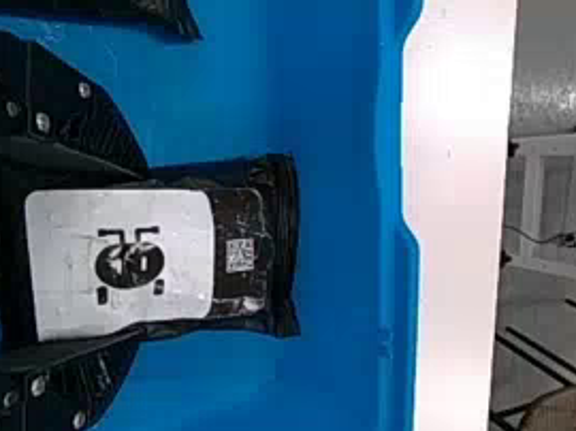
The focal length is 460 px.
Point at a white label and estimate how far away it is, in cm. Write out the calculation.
Location: (120, 242)
Edge pixels: (31, 267), (212, 252)
Span in pixels = sqrt((212 - 31)**2 + (267 - 252)**2) = 182 px
Physical span ~ 6.4 cm
Depth = focal length * physical span / span in pixels = 460 * 6.4 / 182 = 16.2 cm
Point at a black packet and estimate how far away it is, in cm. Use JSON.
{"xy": [250, 186], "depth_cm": 20.5}
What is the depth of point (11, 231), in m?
0.155
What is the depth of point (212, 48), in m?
0.210
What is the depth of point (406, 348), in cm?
20.7
